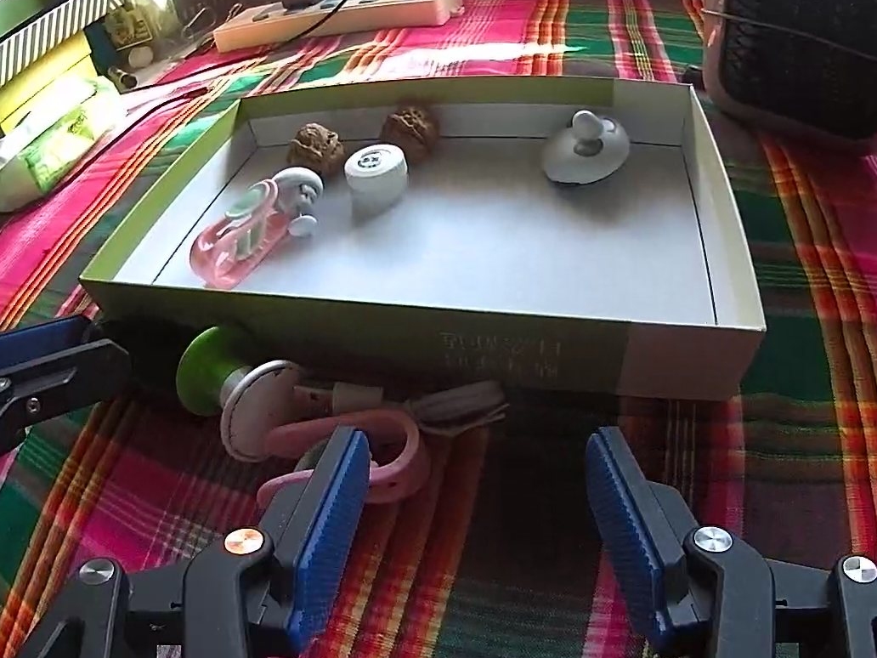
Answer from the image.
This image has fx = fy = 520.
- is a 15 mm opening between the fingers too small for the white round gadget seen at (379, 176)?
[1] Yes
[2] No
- [1] Yes
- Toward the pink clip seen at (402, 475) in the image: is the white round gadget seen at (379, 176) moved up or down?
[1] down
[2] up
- [1] down
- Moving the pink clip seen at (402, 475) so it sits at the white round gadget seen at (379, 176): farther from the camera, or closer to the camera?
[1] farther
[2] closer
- [1] farther
